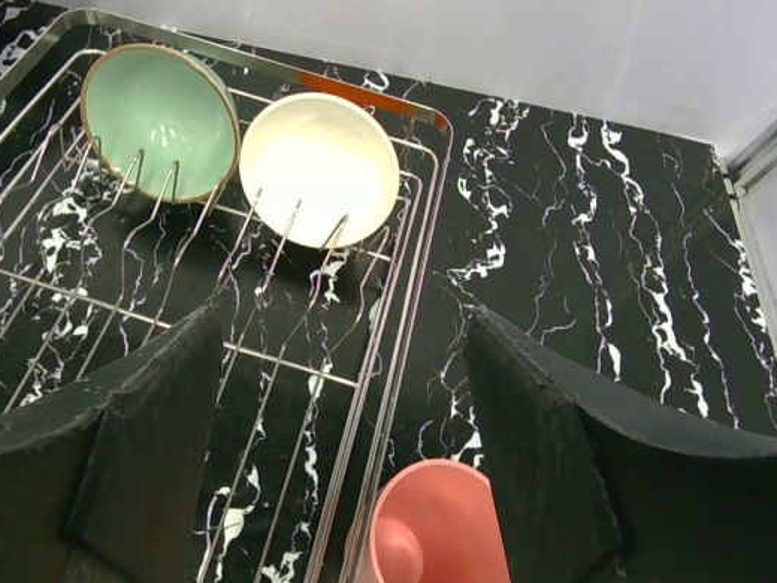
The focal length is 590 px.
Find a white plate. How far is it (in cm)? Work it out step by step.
Pixel: (317, 153)
Edge pixels: (239, 170), (398, 170)
Span in pixels = 398 - 239 = 159 px
Physical span ≈ 11.5 cm
Depth = focal length × physical span / span in pixels = 590 × 11.5 / 159 = 42.7 cm
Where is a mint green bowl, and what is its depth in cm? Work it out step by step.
Pixel: (151, 97)
Edge pixels: (84, 83), (237, 160)
Span in pixels = √((237 - 84)² + (160 - 83)²) = 171 px
Physical span ≈ 12.0 cm
Depth = focal length × physical span / span in pixels = 590 × 12.0 / 171 = 41.4 cm
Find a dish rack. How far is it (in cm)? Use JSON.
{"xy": [67, 268], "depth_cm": 44.5}
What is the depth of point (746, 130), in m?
0.617
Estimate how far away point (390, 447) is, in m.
0.408
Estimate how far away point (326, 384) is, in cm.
42.6
